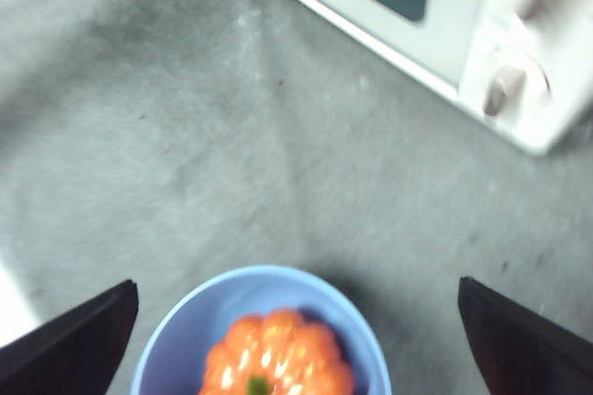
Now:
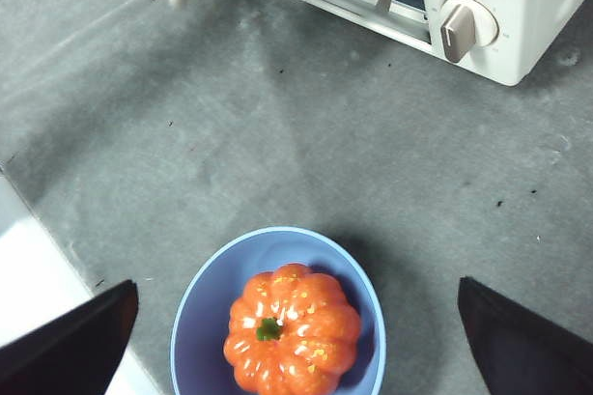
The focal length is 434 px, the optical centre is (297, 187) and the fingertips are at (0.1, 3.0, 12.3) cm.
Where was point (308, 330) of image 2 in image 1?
[304, 393]
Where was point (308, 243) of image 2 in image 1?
[301, 286]
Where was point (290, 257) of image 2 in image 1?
[277, 297]
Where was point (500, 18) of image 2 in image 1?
[555, 85]
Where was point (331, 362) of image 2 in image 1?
out of view
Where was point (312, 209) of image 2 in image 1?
[302, 241]
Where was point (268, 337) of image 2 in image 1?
out of view
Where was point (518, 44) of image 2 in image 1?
[563, 114]
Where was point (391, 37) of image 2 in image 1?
[406, 72]
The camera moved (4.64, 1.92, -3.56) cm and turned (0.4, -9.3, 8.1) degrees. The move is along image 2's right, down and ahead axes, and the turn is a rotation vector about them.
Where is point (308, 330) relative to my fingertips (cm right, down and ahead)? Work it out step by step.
In image 1: (304, 393)
Lens distortion: small
Corrected for the turn = (304, 393) rotated by (-0.4, 9.3, -8.1) degrees = (405, 393)
Parallax in x = 405 - 308 = 97 px
Pixels from centre = 405 - 297 = 108 px
Depth = (focal length · move right - pixels from centre · move ahead) / parallax = (434 · 4.64 - 108 · (-3.56)) / 97 = (2013.76 - (-384.48)) / 97 = 2398.24 / 97 = 24.7 cm
Right of the camera = (x - centre x) · depth / focal length = (308 - 297) · 24.7 / 434 = 0.6 cm
Down from the camera = (y - centre y) · depth / focal length = (330 - 187) · 24.7 / 434 = 8.1 cm
From the fingertips = (right, down, depth) - fingertips = (0.6, 8.1, 24.7) - (0.1, 3.0, 12.3) = (0.5, 5.1, 12.4) cm
Between the fingers? no
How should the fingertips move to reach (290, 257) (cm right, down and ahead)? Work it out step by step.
In image 1: (277, 297)
Lens distortion: small
Corrected for the turn = (277, 297) rotated by (-0.4, 9.3, -8.1) degrees = (364, 298)
Parallax in x = 364 - 290 = 74 px
Pixels from centre = 364 - 297 = 67 px
Depth = (focal length · move right - pixels from centre · move ahead) / parallax = (434 · 4.64 - 67 · (-3.56)) / 74 = (2013.76 - (-238.52)) / 74 = 2252.28 / 74 = 30.4 cm
Right of the camera = (x - centre x) · depth / focal length = (290 - 297) · 30.4 / 434 = -0.5 cm
Down from the camera = (y - centre y) · depth / focal length = (257 - 187) · 30.4 / 434 = 4.9 cm
From the fingertips = (right, down, depth) - fingertips = (-0.5, 4.9, 30.4) - (0.1, 3.0, 12.3) = (-0.6, 1.9, 18.1) cm
Between the fingers? no
